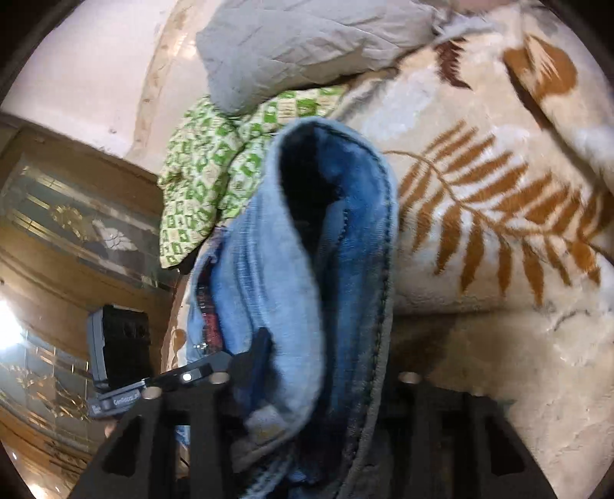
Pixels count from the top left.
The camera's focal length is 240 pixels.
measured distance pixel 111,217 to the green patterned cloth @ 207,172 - 88 cm
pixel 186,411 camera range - 6 cm
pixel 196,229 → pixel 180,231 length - 8 cm
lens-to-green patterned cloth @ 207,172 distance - 42 cm
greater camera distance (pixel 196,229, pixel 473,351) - Pixel 196,229
